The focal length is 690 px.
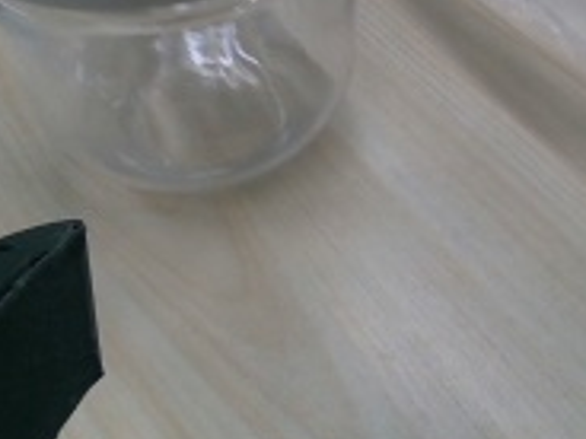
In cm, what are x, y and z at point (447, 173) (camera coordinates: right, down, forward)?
(4.1, -1.2, 18.1)

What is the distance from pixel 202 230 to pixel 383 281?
0.047 meters

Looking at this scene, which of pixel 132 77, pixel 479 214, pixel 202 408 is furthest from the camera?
pixel 132 77

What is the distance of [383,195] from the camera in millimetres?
178

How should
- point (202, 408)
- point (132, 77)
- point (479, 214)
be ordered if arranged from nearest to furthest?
point (202, 408), point (479, 214), point (132, 77)

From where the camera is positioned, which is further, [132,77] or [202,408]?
[132,77]

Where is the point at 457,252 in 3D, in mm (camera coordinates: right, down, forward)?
(41, 8, 169)

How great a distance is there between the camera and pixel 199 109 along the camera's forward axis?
0.647 ft

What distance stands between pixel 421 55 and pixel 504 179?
0.048 metres

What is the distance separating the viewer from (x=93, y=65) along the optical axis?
0.208 meters

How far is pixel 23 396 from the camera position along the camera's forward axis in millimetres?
78

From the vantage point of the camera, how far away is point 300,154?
0.187 meters

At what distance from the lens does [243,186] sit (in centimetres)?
18.3

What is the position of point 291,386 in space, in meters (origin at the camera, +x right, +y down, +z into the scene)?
(0.000, 0.037, 0.154)

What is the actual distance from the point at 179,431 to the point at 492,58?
0.134m

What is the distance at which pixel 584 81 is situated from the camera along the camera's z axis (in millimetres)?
194

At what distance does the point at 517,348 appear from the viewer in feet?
0.510

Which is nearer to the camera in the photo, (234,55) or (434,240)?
(434,240)

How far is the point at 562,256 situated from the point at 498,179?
0.086 ft

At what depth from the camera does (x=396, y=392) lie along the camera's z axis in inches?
6.00

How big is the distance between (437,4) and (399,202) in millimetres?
75

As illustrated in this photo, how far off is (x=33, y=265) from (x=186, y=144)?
0.374 ft
